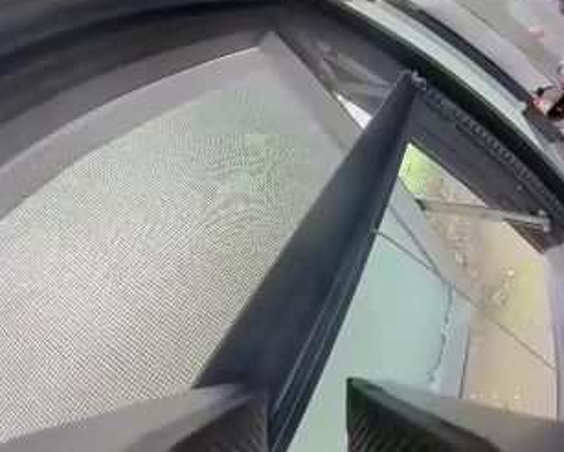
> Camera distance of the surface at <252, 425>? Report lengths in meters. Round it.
0.09
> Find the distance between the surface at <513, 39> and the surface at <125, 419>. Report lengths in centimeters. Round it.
299
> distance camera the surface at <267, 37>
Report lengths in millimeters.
496
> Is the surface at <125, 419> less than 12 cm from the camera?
yes
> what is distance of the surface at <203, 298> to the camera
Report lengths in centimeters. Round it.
30
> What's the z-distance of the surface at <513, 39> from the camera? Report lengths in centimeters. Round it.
164
